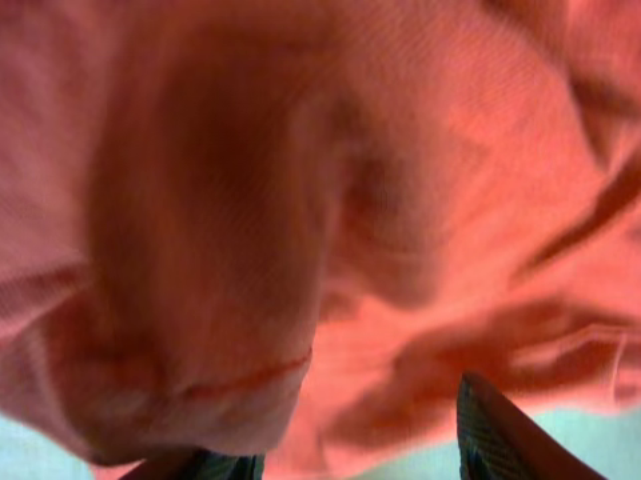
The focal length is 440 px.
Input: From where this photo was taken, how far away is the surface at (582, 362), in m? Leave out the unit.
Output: 0.133
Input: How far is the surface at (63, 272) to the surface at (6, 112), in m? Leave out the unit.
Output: 0.038
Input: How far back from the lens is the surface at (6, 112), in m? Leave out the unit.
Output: 0.096
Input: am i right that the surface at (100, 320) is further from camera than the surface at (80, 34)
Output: yes
